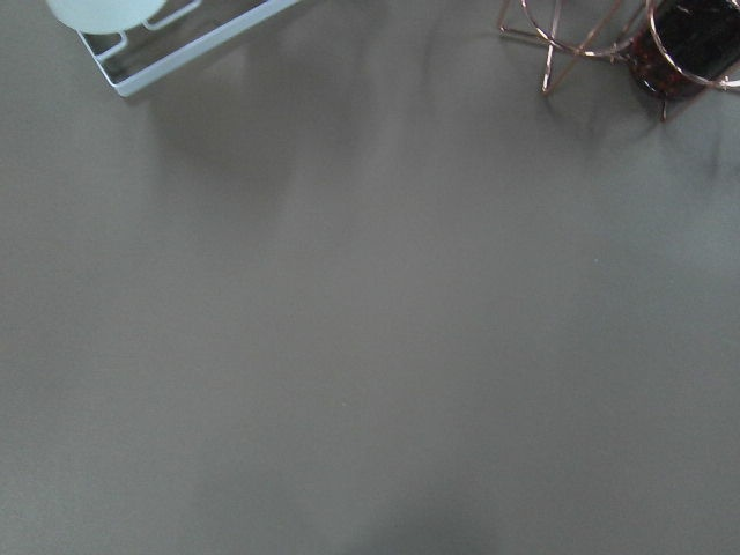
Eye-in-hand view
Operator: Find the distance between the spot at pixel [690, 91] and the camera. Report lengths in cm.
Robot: I'd say 39.7cm.
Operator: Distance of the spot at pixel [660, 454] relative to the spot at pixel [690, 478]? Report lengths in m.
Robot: Best guess: 0.024m.
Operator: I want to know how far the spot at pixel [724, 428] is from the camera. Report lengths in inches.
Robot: 14.3in, roughly.
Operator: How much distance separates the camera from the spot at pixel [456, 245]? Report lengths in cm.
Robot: About 38.2cm from the camera.
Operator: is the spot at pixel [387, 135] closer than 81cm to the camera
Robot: yep
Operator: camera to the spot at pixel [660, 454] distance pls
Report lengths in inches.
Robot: That's 14.2in.
